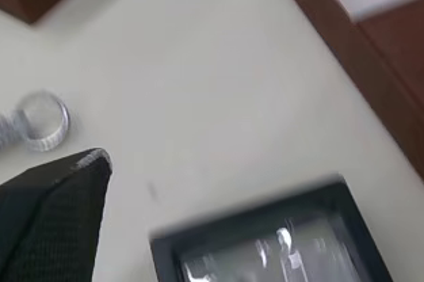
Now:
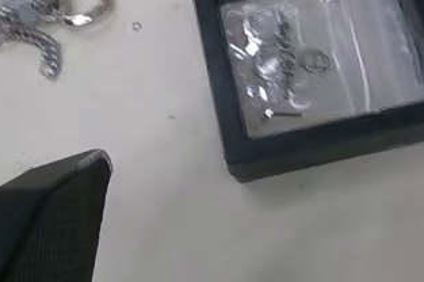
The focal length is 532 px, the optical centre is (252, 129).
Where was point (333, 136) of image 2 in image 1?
out of view
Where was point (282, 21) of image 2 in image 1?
out of view
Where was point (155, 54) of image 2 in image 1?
out of view
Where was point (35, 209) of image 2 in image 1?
on the gripper
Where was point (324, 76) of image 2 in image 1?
out of view
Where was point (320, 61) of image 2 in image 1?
out of view
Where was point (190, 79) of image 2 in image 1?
out of view
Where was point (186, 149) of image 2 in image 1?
out of view
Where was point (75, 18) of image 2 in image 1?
out of view
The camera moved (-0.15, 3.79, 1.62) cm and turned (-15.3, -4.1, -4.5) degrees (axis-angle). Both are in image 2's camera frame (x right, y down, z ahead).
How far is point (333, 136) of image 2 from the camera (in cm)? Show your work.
Same point in image 1: out of view, so can't triangulate
Estimated depth: about 14.0 cm
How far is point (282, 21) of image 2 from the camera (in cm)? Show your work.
Same point in image 1: out of view, so can't triangulate
Estimated depth: about 16.6 cm
